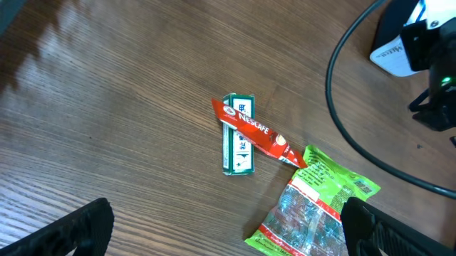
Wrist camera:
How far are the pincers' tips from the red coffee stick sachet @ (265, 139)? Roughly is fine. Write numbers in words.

one hundred ninety-four millimetres

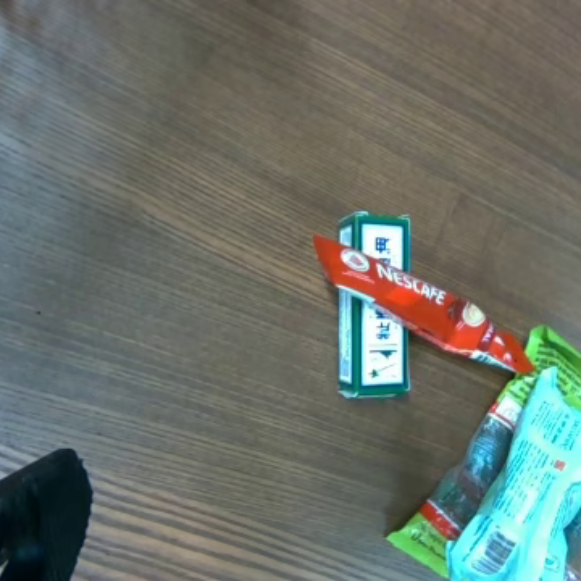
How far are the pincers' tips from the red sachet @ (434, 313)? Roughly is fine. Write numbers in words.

one hundred ninety-four millimetres

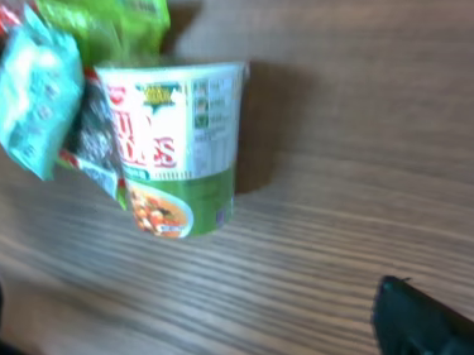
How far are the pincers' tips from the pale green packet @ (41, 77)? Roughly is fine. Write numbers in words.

two hundred sixty-seven millimetres

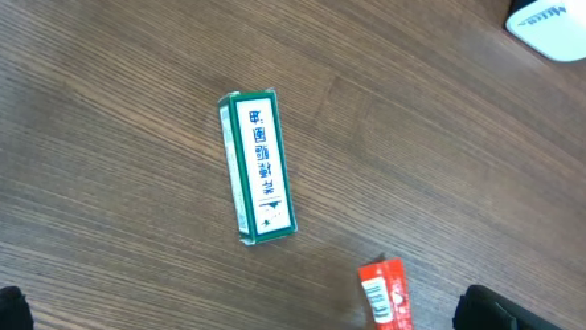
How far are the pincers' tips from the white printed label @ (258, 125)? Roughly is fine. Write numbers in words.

one hundred eighty-five millimetres

